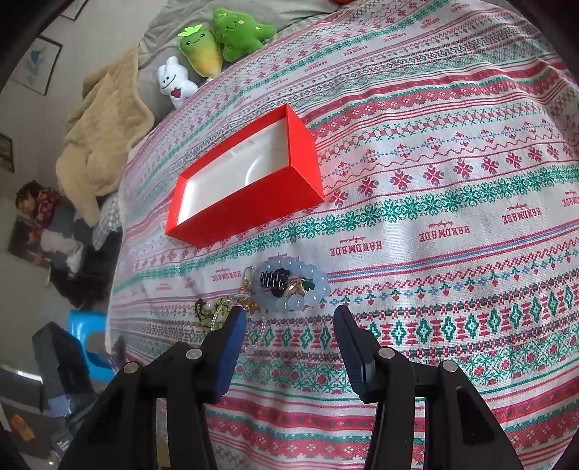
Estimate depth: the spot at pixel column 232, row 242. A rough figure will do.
24 cm.

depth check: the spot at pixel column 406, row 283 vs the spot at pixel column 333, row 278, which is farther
The spot at pixel column 333, row 278.

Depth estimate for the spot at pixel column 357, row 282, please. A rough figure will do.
16 cm.

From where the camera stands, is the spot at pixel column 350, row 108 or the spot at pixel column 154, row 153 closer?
The spot at pixel column 350, row 108.

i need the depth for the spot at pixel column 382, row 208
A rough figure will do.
16 cm.

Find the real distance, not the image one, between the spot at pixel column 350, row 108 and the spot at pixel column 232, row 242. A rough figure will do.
20 cm.

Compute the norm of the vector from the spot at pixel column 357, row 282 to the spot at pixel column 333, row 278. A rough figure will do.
2 cm.

